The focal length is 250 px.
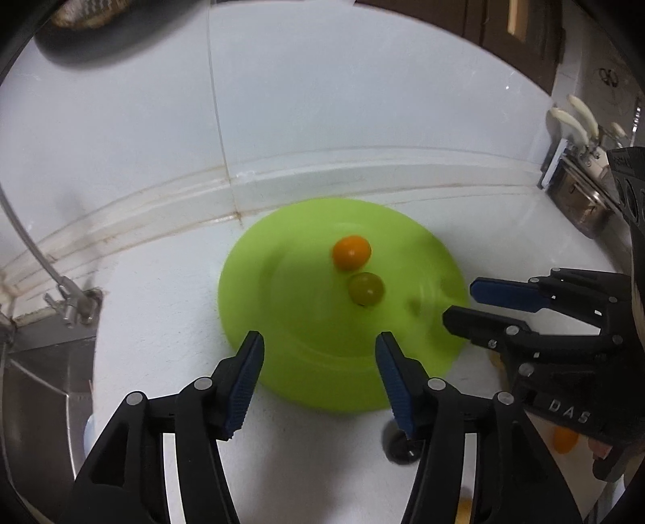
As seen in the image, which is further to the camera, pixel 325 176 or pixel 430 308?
pixel 325 176

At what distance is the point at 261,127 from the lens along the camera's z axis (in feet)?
0.736

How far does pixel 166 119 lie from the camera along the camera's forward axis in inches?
6.93

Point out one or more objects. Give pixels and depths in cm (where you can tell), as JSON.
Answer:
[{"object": "dark pan", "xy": [81, 32]}, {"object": "lime-green plate", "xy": [281, 306], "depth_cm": 20.2}, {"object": "steel sink", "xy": [44, 362]}, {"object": "counter", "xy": [542, 463]}]

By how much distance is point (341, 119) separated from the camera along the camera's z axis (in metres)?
0.243

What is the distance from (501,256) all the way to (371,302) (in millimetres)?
215

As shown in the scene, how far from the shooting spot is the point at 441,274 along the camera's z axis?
0.217m

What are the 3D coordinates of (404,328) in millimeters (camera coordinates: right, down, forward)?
(70, 45, 193)

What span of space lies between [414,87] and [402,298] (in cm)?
25.3

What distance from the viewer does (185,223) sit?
0.265 m

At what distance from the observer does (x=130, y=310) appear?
19.7 cm

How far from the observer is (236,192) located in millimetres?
261

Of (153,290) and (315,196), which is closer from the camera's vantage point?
(153,290)

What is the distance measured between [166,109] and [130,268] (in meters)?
0.182

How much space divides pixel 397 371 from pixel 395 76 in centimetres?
29.7

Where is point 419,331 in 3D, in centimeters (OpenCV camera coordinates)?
(8.2, 4.7, 18.8)

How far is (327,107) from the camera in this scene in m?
0.227
